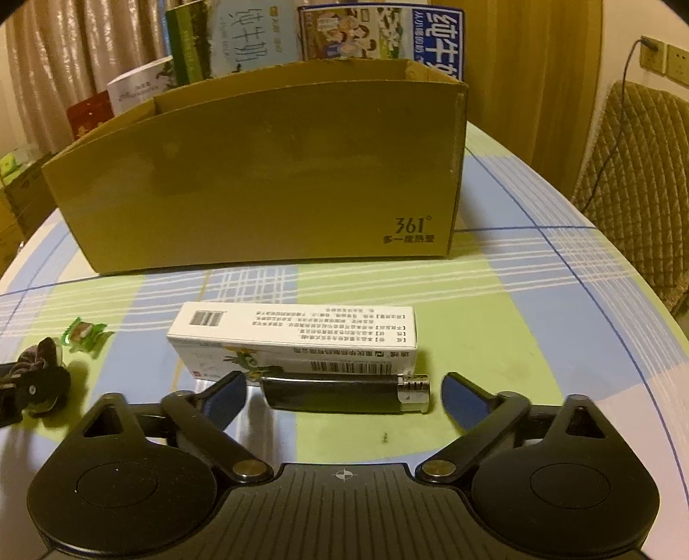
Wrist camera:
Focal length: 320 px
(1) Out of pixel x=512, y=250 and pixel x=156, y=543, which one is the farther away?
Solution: Pixel x=512, y=250 is deeper.
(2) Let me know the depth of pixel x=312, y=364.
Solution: It's roughly 14.8 cm from the lens.
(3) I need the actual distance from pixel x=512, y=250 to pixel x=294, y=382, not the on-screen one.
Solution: I'd say 20.4 cm.
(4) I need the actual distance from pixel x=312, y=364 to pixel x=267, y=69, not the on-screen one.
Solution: The distance is about 33.7 cm.
